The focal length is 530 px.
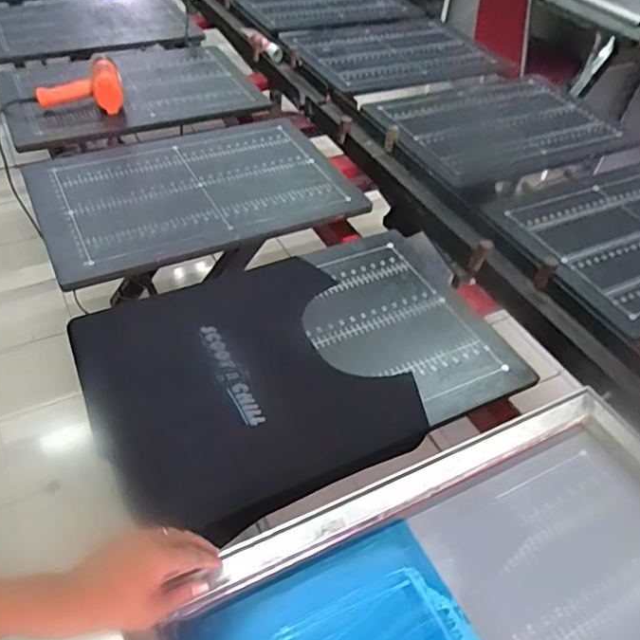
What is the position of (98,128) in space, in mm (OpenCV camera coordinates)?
(-475, -403, 1166)

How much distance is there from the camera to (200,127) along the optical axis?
50.60 inches

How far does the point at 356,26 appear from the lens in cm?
170.7

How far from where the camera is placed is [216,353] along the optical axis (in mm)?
777

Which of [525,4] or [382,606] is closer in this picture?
[382,606]

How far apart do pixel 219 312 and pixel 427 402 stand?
13.67 inches

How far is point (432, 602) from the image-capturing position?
549mm

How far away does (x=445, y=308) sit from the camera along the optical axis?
887 millimetres

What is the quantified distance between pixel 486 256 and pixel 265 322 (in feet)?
1.292

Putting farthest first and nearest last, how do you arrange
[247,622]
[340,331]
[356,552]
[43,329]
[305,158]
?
[43,329] → [305,158] → [340,331] → [356,552] → [247,622]

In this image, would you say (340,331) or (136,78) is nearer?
(340,331)

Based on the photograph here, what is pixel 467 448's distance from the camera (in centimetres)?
66.4

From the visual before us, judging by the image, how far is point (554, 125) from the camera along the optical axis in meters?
1.336

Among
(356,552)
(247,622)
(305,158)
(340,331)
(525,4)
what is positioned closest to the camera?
(247,622)

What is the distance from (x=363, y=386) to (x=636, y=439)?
0.365 metres

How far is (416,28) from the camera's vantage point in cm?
172.8

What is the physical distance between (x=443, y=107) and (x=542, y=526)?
3.627ft

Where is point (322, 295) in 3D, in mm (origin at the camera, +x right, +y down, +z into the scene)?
(3, -37, 873)

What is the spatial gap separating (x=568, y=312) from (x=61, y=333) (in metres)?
1.513

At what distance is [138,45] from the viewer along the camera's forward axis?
5.027 ft

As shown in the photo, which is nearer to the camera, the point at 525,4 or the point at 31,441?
the point at 31,441

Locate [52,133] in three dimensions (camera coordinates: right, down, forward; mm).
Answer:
(-565, -388, 1147)

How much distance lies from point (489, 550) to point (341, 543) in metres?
0.173
